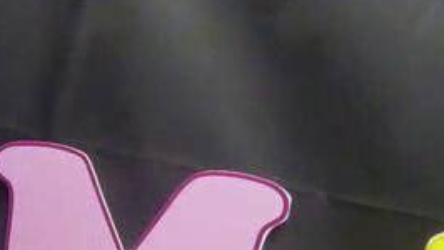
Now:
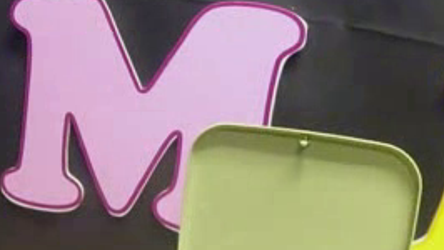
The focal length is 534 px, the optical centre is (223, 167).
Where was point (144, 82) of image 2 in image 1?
[126, 246]
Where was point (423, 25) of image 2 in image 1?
[402, 197]
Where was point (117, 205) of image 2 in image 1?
out of view
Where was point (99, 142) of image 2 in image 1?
out of view
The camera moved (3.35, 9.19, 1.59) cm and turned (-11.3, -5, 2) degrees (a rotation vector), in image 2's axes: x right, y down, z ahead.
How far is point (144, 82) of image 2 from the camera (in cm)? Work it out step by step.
Same point in image 1: (126, 246)
Lens distortion: too large to triangulate
Depth: about 60.0 cm
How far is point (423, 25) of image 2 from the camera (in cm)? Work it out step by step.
Same point in image 1: (402, 197)
Lens distortion: too large to triangulate
Depth: about 54.3 cm
